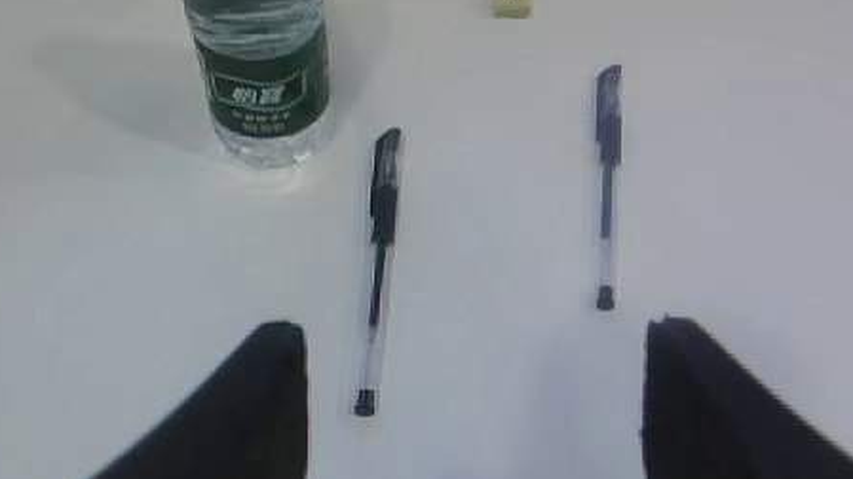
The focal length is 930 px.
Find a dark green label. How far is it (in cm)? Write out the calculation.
Location: (265, 99)
Opposite edges: (207, 92), (328, 79)
Size in the image = √((328 - 207)² + (92 - 79)²) = 122 px
Real size ≈ 5.5 cm
Distance from the camera = focal length × real size / size in the image = 930 × 5.5 / 122 = 41.9 cm
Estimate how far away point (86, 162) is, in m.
0.461
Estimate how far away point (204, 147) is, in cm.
47.1
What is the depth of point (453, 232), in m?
0.448
